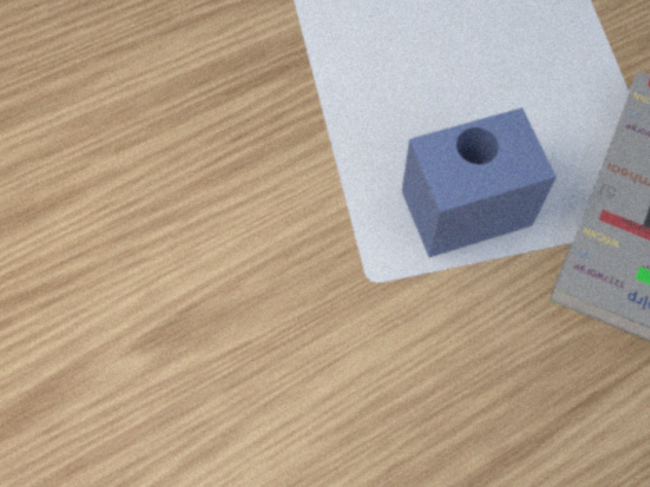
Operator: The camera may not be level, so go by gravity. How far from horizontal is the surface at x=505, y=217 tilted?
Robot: 90 deg
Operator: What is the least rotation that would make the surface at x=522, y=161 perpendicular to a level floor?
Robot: 90 deg
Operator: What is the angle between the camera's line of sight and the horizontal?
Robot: 65 deg
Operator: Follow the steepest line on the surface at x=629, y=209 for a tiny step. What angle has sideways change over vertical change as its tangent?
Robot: 90 deg
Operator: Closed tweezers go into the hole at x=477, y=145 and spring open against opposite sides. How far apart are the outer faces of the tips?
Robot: 1.2in
